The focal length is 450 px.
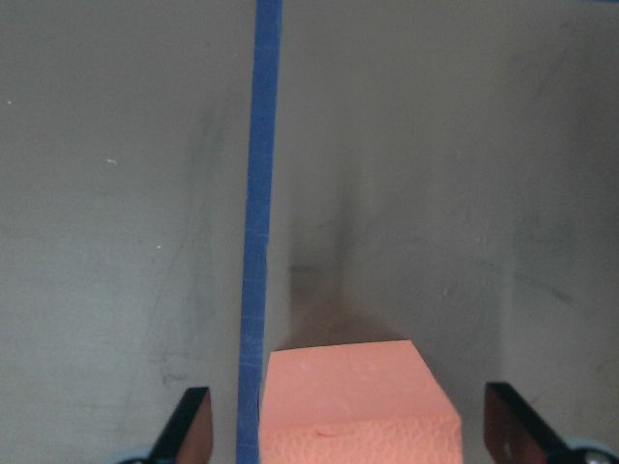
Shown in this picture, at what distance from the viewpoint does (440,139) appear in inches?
7.01

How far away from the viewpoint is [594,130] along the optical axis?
17.8cm

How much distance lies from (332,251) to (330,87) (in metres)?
0.07

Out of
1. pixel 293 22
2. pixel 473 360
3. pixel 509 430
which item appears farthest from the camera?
pixel 473 360

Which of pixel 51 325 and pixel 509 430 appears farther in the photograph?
pixel 51 325

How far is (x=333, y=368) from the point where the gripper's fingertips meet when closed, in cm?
1.0

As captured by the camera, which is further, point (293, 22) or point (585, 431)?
point (585, 431)

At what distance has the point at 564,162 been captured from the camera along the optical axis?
0.591 ft

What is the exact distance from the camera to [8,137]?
0.18m

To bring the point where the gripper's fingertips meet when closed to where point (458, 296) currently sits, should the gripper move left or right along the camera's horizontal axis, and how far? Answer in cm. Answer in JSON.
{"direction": "right", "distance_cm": 5.0}

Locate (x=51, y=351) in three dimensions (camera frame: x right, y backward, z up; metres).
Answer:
(-0.109, -0.189, -0.050)

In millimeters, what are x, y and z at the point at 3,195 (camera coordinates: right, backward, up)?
(-123, -179, 15)

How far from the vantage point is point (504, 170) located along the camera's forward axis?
18.0 centimetres

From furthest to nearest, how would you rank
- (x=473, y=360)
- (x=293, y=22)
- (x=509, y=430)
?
(x=473, y=360)
(x=293, y=22)
(x=509, y=430)

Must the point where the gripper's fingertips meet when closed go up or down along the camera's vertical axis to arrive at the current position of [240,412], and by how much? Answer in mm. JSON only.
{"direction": "down", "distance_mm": 20}

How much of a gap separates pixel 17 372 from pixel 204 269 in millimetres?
93

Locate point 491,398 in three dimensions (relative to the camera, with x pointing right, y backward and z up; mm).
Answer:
(57, -141, -52)

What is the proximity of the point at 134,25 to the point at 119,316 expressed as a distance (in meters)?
0.12

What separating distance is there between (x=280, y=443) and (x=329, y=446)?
15 mm

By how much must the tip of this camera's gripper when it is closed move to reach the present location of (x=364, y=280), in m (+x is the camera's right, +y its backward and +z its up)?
(0.010, -0.026, 0.038)

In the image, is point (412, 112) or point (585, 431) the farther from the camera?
point (585, 431)

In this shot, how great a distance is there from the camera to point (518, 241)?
0.18 m

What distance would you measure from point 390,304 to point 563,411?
0.09 m

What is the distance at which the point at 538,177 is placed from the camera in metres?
0.18

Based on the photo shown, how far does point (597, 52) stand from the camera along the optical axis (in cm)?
17.4

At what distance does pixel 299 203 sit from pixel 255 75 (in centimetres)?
5.2

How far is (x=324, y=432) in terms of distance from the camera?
0.13 m
